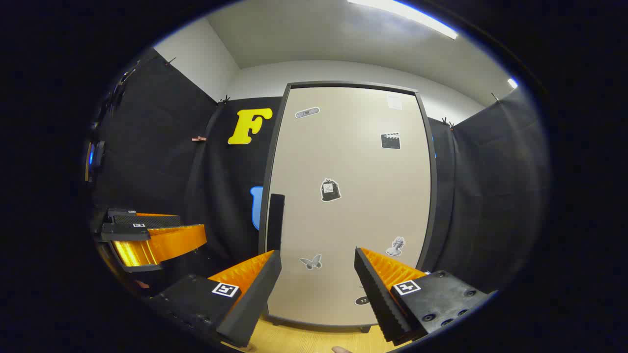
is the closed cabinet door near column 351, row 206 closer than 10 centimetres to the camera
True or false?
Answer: false
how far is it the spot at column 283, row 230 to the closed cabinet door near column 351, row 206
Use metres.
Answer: 0.152 metres
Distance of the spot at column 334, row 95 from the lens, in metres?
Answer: 0.362 metres
